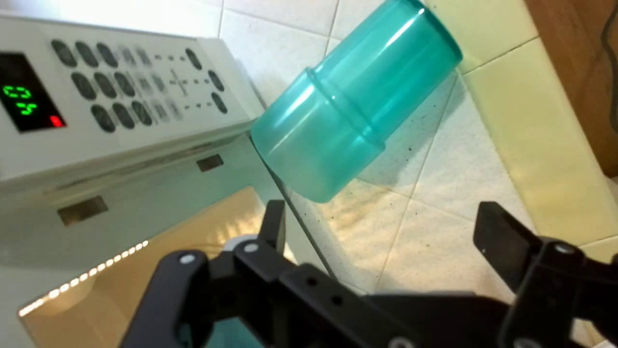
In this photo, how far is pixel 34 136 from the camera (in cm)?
15.3

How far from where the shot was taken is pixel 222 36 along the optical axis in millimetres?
337

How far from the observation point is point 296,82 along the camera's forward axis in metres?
0.250

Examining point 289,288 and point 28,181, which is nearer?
point 289,288

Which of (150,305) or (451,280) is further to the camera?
(451,280)

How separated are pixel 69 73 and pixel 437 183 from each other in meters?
0.264

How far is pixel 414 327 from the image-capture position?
0.270 ft

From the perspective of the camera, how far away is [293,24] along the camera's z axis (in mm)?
308

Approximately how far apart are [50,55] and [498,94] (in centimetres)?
28.2

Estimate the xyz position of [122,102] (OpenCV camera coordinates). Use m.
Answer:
(-0.106, -0.040, 0.198)

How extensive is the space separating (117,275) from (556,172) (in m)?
0.442

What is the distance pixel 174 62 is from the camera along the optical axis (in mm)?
249

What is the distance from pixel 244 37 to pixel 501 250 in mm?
283

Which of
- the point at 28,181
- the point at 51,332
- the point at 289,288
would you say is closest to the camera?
the point at 289,288

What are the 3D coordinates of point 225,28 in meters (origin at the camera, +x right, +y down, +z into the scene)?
(-0.081, -0.138, 0.333)

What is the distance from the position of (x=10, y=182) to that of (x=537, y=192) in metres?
0.319

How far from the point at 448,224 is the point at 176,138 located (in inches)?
8.95

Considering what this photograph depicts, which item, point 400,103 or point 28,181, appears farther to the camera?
point 400,103

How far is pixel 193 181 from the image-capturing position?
10.10 inches

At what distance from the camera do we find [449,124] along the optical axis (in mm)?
283

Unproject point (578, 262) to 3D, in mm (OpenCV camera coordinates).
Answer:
(81, 27, 108)

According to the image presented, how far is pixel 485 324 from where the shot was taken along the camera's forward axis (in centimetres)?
8.5

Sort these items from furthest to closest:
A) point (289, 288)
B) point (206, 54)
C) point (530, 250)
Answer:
point (206, 54) > point (530, 250) > point (289, 288)
